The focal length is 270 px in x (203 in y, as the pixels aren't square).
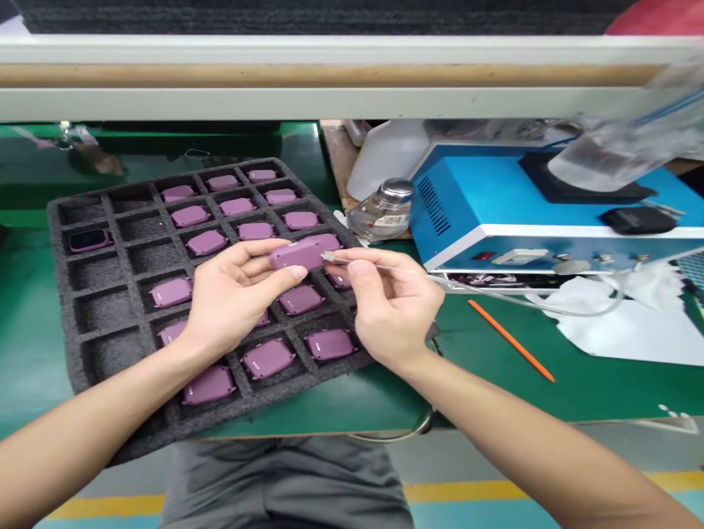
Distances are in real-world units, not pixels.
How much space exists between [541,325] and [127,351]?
1.619ft

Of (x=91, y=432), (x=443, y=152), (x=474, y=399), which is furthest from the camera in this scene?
(x=443, y=152)

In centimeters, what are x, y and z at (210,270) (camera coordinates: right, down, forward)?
(-11.2, 0.6, 19.7)

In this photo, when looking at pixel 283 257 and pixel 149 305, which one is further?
pixel 149 305

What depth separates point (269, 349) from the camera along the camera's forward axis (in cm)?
26.7

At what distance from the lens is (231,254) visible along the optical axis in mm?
211

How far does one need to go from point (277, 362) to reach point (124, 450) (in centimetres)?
15.9

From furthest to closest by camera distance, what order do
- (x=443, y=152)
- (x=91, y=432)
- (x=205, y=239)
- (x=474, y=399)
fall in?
(x=443, y=152)
(x=205, y=239)
(x=474, y=399)
(x=91, y=432)

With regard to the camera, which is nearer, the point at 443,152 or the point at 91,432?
the point at 91,432

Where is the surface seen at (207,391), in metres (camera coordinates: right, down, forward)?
(-0.133, 0.160, 0.225)

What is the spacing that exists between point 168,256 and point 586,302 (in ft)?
1.734

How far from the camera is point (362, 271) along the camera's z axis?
0.227 meters

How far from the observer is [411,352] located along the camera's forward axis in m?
0.240

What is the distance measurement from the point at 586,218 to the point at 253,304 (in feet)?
1.099

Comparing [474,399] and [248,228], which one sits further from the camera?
[248,228]

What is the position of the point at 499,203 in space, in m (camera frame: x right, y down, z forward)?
(0.140, -0.081, 0.326)

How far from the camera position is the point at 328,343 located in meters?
0.285

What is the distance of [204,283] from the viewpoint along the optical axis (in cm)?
19.4

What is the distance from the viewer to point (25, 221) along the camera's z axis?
0.972 feet

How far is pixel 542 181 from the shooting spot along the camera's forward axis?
1.155ft

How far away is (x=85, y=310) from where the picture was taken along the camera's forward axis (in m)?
0.239

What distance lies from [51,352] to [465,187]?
52.3 centimetres

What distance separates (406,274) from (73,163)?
1652 millimetres
